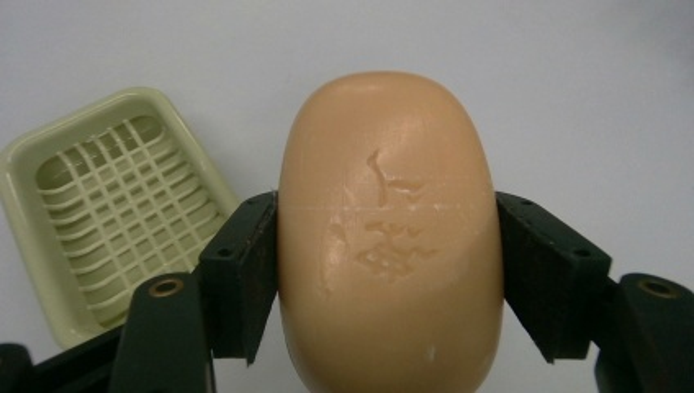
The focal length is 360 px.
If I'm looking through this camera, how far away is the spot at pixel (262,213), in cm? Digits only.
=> 8.6
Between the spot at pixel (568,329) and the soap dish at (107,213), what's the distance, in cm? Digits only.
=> 19.2
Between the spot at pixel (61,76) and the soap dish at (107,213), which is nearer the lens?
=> soap dish at (107,213)
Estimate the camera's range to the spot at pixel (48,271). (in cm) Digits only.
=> 14.5
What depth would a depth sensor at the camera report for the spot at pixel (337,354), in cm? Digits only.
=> 7.3
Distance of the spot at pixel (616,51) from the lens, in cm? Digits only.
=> 25.3
